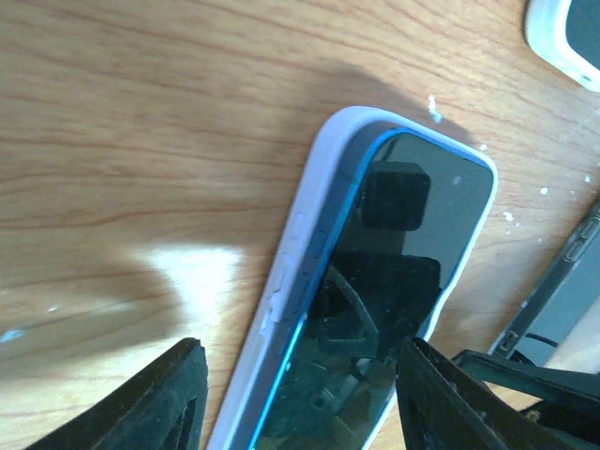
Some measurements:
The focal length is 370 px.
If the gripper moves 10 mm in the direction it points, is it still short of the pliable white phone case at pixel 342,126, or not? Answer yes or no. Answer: yes
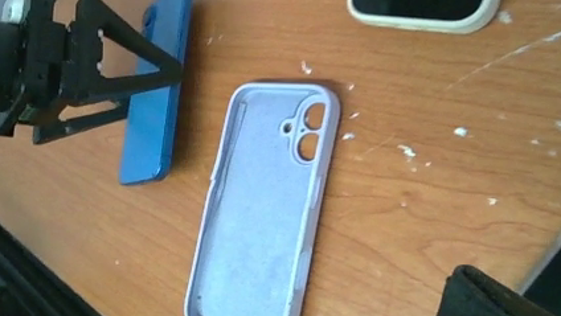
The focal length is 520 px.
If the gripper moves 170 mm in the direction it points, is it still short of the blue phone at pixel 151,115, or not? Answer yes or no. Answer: yes
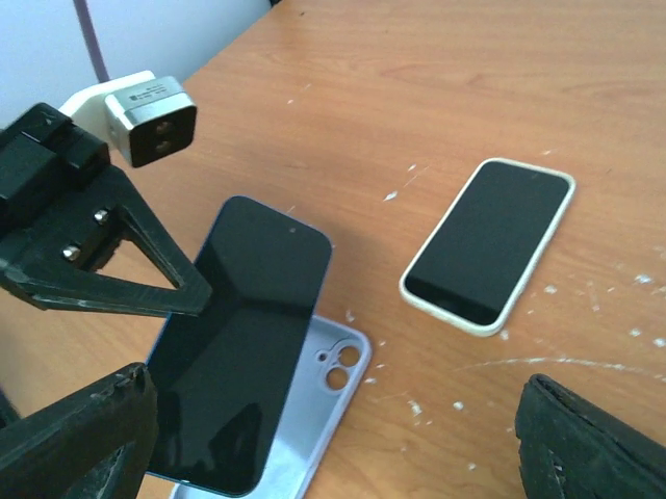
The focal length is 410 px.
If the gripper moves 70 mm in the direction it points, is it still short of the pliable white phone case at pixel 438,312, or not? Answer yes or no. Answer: yes
